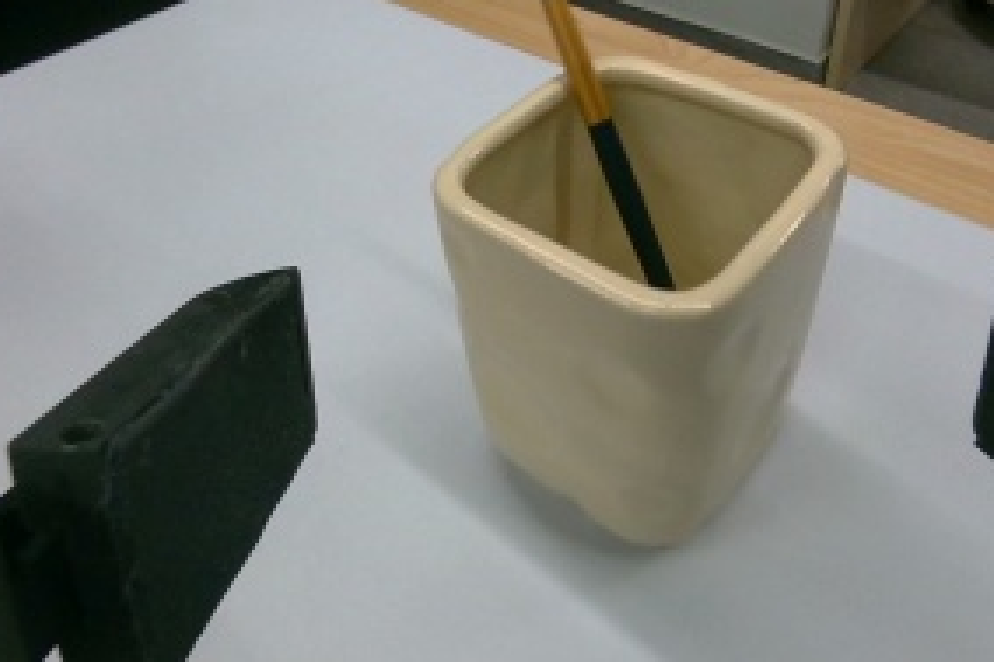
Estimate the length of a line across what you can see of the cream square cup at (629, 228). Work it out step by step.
Real span ≈ 12.2 cm
Edges: (550, 488), (678, 72)
Apparent span = √((678 - 550)² + (488 - 72)²) = 435 px
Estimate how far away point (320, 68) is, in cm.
43.7
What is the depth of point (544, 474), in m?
0.222
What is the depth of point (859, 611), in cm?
20.6
